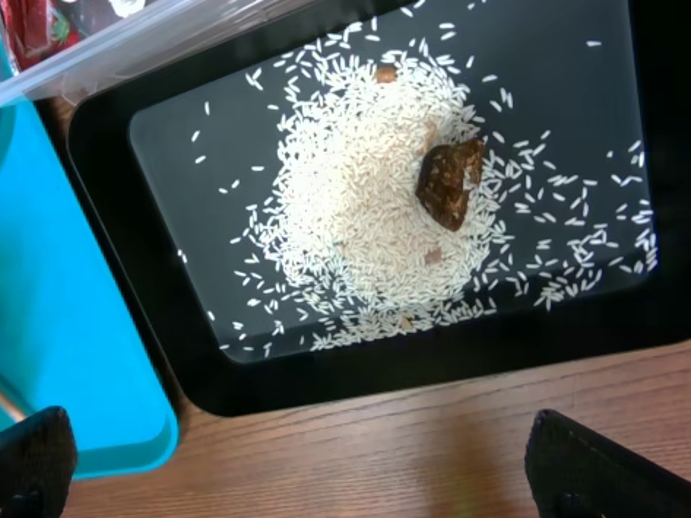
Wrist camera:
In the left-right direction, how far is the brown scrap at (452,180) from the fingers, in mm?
Right 70 mm

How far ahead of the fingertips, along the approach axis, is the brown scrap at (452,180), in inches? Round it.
Around 6 in

